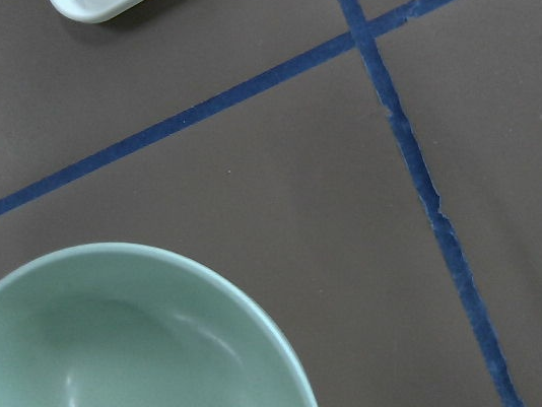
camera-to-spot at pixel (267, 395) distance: 19 cm
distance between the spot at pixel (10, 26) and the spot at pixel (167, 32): 12 cm
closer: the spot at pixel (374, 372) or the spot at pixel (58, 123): the spot at pixel (374, 372)
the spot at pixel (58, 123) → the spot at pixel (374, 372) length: 25 cm
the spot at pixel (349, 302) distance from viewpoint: 26 cm
